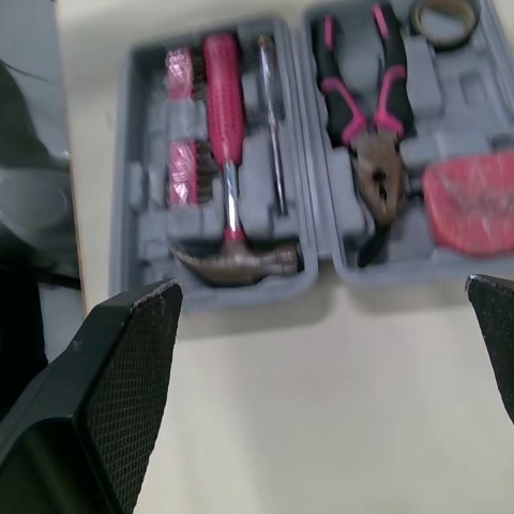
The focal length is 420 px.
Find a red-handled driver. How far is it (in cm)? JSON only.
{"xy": [239, 267], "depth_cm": 22.9}
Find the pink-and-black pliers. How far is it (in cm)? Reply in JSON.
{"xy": [372, 144], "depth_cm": 24.1}
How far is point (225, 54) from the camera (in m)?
0.282
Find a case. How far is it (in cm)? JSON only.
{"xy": [482, 101], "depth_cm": 24.4}
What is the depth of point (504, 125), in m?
0.235
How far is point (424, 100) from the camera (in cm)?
24.7
